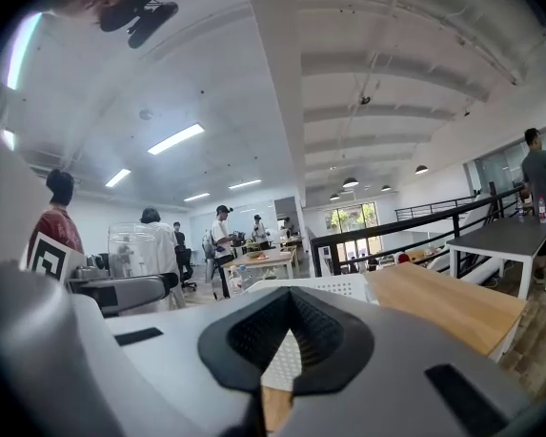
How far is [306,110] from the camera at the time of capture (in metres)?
2.79

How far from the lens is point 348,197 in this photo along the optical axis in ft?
21.04

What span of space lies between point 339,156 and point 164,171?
6.22m

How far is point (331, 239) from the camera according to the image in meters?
1.05

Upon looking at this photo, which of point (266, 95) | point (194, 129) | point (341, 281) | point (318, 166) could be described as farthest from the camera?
point (318, 166)

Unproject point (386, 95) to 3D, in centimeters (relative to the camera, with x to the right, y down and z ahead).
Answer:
(249.3, -282.1, 207.1)

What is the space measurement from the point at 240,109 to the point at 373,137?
4.18m

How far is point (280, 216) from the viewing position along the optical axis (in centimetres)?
586.0

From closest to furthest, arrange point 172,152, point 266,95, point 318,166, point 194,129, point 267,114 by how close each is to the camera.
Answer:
1. point 194,129
2. point 266,95
3. point 267,114
4. point 172,152
5. point 318,166

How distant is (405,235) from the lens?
5.66m

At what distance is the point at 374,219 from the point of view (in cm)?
600.7

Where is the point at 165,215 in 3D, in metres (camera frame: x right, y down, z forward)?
(-4.396, -0.124, 5.272)

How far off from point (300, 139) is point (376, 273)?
5.223 feet

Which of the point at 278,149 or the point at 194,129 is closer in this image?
the point at 194,129

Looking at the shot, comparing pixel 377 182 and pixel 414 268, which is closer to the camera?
pixel 414 268

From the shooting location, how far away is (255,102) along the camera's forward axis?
7.982ft

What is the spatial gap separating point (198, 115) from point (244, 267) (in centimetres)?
328.2

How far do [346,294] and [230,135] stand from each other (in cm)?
402.4

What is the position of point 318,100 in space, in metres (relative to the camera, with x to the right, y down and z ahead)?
(0.925, -2.549, 2.492)

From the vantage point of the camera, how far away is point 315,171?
17.921 feet

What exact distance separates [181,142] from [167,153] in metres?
0.66

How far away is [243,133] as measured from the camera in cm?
333.1

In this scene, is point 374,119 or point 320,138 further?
point 320,138
